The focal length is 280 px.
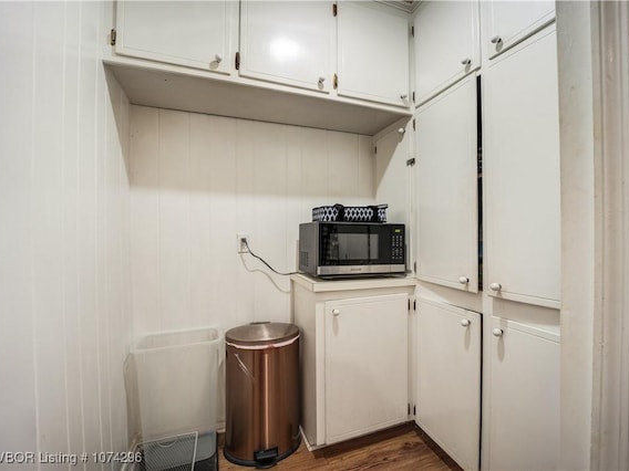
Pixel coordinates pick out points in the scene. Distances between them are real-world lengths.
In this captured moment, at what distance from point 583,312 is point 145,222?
175cm

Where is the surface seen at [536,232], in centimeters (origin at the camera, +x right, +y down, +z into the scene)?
(77, -1, 96)

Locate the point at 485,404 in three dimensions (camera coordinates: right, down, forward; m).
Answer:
(0.71, 0.70, 1.16)

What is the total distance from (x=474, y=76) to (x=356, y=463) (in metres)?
1.88

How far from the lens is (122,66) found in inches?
46.4

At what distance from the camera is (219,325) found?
65.7 inches

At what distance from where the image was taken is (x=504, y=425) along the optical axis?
3.55 ft

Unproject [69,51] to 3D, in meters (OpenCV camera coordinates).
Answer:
(-0.70, -0.53, 0.84)

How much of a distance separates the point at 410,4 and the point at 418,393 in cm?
216

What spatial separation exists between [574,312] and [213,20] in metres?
1.61

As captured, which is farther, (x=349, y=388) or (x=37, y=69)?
(x=349, y=388)

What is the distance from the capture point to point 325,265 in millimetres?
1479

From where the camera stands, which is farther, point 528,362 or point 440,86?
point 440,86

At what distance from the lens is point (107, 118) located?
3.86 ft

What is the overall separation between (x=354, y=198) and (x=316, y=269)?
71cm

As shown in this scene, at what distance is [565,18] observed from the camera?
432 millimetres

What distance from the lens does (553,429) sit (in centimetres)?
92

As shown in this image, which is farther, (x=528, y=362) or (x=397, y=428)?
(x=397, y=428)

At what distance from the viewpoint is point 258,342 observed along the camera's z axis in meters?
1.40

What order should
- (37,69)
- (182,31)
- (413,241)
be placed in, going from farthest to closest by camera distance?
(413,241)
(182,31)
(37,69)

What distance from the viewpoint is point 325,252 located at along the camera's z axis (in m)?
1.49

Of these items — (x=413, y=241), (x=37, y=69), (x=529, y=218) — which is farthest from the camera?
(x=413, y=241)

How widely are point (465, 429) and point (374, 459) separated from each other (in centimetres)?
49
